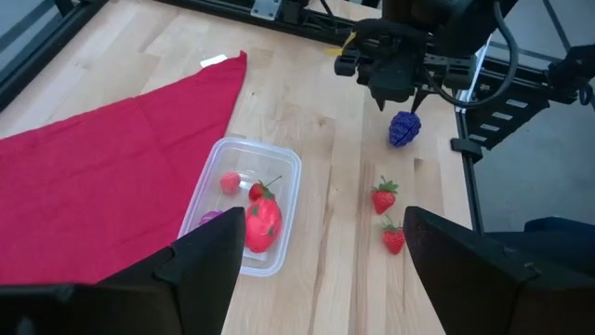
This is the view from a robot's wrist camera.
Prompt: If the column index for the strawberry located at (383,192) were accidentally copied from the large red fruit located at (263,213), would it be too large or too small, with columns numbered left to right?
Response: Too small

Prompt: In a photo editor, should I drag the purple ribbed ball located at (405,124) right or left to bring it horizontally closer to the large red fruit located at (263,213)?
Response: Left

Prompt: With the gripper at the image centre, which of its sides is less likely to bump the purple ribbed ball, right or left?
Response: Left

